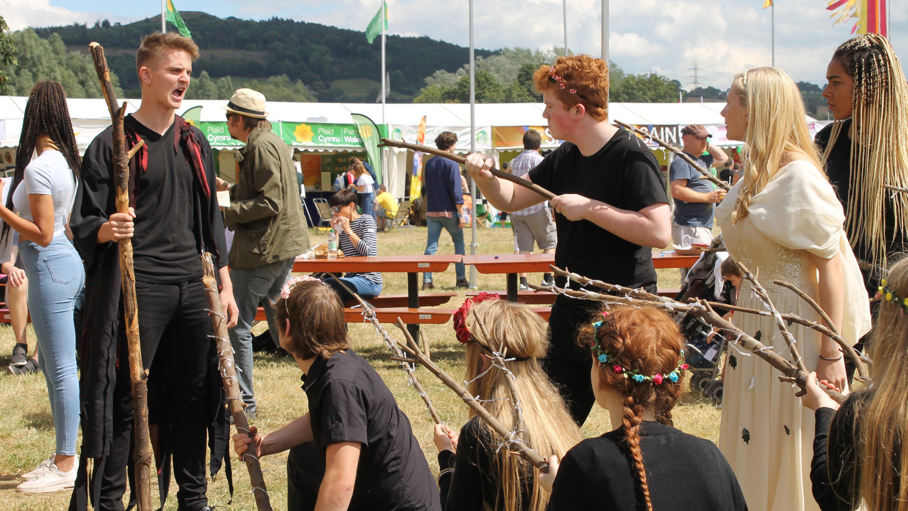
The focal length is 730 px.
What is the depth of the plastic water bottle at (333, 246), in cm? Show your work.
Edge pixels: (332, 229), (332, 259)
Actual size ≈ 27.7 cm
Size in pixels = 259 − 229 = 30 px
Depth = focal length × actual size ÷ size in pixels = 730 × 27.7 ÷ 30 = 674.0 cm
